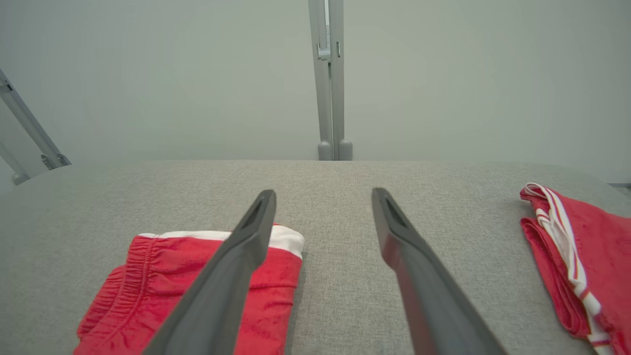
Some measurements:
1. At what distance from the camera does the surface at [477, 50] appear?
54.0 centimetres
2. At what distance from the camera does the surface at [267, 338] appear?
15.8 centimetres
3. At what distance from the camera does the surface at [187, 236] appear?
19.3 centimetres
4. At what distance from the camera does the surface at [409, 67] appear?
57.7 centimetres
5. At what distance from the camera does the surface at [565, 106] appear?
58.6 centimetres
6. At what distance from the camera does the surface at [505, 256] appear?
22.2 centimetres
